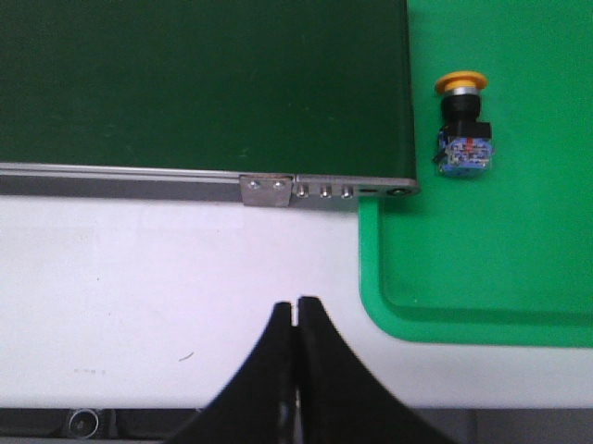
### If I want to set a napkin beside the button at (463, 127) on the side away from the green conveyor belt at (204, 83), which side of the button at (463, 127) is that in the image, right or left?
Right.

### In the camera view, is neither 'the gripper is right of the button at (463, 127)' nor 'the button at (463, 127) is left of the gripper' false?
No.

